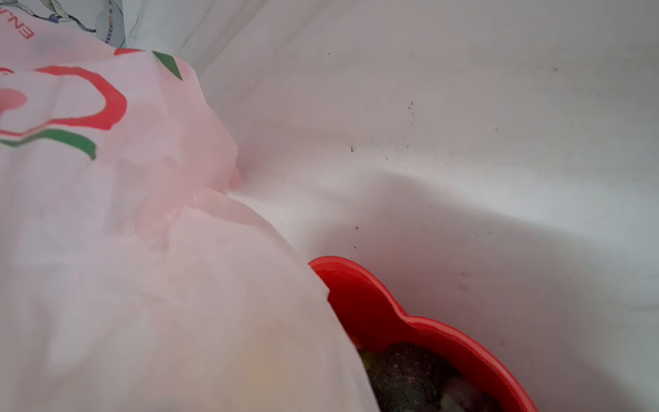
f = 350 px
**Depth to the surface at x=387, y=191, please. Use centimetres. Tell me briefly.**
The depth is 22.9 centimeters.

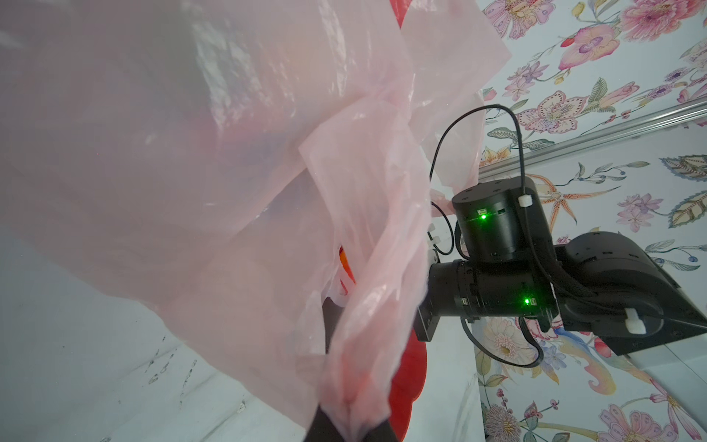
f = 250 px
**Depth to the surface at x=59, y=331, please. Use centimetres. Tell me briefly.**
The depth is 14.7 centimeters.

